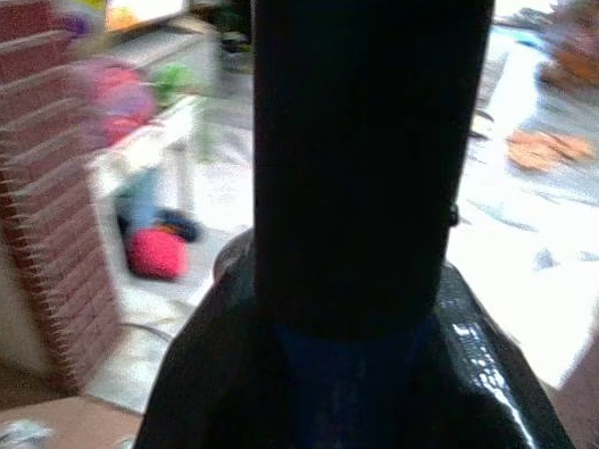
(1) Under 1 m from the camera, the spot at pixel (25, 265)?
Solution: Yes.
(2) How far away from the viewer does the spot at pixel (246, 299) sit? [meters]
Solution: About 0.063 m.
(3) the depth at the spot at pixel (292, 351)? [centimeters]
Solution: About 6.2 cm.
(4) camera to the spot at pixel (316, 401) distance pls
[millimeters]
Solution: About 64 mm.
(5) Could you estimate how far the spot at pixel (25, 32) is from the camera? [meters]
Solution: About 0.609 m.
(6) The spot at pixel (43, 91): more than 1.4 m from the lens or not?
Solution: No.
